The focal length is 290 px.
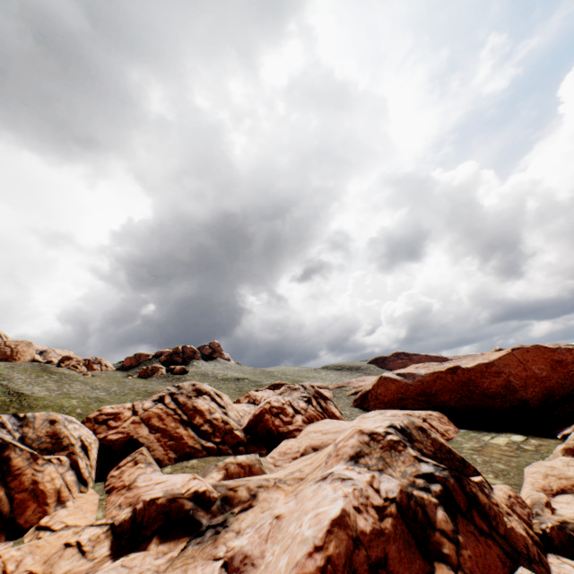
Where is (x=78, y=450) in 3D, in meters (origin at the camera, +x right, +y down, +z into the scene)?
(-16.82, 13.21, 23.16)

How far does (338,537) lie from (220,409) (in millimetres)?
27442

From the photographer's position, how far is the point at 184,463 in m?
27.1

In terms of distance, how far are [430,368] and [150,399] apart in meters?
46.7

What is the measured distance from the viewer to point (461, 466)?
16.9 m

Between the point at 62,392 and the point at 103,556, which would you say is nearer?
the point at 103,556

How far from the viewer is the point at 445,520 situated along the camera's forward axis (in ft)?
38.8

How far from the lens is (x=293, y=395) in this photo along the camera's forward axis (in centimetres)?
3878

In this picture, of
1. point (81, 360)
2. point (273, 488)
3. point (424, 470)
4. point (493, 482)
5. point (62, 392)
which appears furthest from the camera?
point (81, 360)

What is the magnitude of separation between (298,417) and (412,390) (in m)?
21.3

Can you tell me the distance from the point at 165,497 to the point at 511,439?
1408 inches

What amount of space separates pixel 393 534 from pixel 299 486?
274 inches

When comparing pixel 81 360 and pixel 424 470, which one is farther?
pixel 81 360

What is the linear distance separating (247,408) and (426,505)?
3245 centimetres

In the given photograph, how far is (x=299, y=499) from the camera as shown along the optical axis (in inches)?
571

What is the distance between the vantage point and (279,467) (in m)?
25.4

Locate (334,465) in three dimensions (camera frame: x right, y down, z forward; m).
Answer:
(2.62, 9.78, 15.68)

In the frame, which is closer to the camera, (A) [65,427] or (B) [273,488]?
(B) [273,488]

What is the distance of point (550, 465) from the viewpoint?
20.4 meters

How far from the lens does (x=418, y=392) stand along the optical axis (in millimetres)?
45062

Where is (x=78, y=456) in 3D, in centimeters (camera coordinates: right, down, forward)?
(-1653, 1340, 2275)

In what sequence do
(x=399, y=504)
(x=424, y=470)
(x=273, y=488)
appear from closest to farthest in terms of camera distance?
(x=399, y=504) → (x=424, y=470) → (x=273, y=488)

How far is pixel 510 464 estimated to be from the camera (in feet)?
85.4
